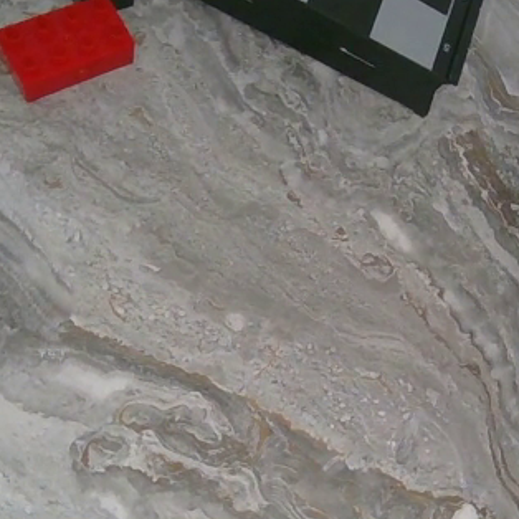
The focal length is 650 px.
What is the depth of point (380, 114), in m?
0.41
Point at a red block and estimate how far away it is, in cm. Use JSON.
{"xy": [81, 40], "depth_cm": 33.6}
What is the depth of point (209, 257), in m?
0.36
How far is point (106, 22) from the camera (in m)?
0.34
